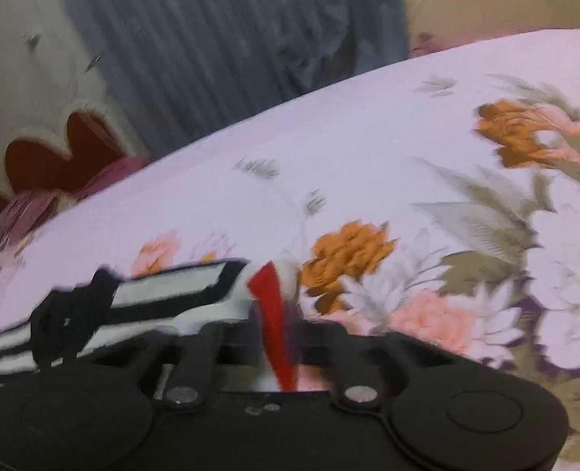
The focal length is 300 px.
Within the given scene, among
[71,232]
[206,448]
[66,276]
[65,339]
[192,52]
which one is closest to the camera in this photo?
[206,448]

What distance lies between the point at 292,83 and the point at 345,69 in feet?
0.834

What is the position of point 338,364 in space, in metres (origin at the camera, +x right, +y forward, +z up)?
(0.013, 0.072, -0.033)

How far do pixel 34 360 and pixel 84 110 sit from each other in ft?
5.030

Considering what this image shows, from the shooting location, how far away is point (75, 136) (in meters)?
1.303

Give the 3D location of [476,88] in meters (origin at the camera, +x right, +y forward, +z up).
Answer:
(0.209, 0.260, 0.162)

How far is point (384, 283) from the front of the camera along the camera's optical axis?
0.162 m

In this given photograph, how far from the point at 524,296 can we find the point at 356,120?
23.3 cm

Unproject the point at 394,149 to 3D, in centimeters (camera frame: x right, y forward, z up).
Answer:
(8.9, 23.8, 7.3)

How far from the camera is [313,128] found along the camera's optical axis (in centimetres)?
30.8

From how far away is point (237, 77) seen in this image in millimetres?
1236

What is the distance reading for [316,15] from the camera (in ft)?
3.377

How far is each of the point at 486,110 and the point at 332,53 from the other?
1.064m

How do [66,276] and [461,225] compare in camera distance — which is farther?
[66,276]

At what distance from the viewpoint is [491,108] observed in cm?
22.7

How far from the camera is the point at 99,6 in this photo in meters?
0.880

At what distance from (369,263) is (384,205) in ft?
0.162

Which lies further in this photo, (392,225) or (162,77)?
(162,77)

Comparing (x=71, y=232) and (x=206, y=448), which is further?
(x=71, y=232)

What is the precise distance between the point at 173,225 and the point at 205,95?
1221mm

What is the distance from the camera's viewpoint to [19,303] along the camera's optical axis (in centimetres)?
30.0

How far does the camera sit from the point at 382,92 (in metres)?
0.315

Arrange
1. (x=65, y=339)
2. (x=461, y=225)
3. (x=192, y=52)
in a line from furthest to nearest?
1. (x=192, y=52)
2. (x=65, y=339)
3. (x=461, y=225)
